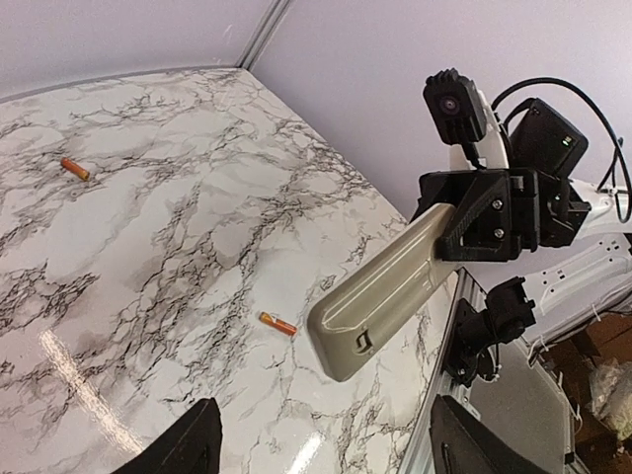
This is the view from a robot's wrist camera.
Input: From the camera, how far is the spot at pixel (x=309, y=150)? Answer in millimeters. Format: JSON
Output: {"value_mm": 641}
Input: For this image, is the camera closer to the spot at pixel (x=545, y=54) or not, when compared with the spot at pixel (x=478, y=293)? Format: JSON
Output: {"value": true}
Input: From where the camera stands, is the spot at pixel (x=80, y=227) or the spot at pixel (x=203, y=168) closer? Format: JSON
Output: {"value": "spot at pixel (x=80, y=227)"}
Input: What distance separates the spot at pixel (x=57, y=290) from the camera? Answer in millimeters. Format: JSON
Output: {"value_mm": 240}
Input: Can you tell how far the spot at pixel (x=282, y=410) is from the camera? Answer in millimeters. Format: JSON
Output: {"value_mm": 306}
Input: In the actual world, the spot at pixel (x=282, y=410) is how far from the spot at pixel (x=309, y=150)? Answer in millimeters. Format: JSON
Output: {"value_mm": 486}
